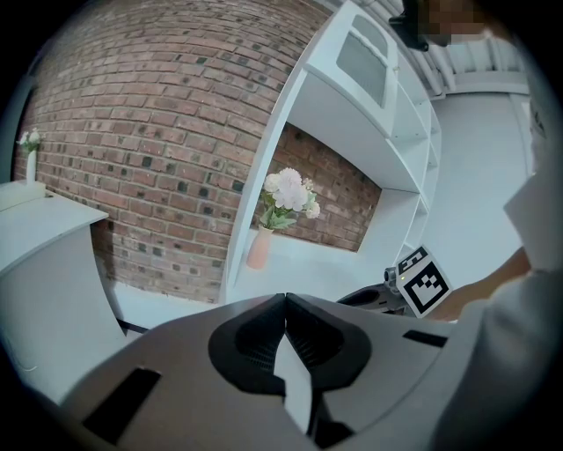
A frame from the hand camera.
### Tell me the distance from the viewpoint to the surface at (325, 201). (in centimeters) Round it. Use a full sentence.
Along the camera's viewing axis, the surface at (325, 201) is 65cm out.

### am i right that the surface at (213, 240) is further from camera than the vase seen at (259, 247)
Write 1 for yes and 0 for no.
1

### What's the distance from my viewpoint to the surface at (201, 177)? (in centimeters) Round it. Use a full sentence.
From the lens, the surface at (201, 177) is about 43cm away.

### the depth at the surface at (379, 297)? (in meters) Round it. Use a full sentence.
In this image, the depth of the surface at (379, 297) is roughly 0.18m.

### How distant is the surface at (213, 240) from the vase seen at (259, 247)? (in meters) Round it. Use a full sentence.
As the crow flies, the vase seen at (259, 247) to the surface at (213, 240) is 0.27m.

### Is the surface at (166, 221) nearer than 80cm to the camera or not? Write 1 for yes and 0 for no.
1

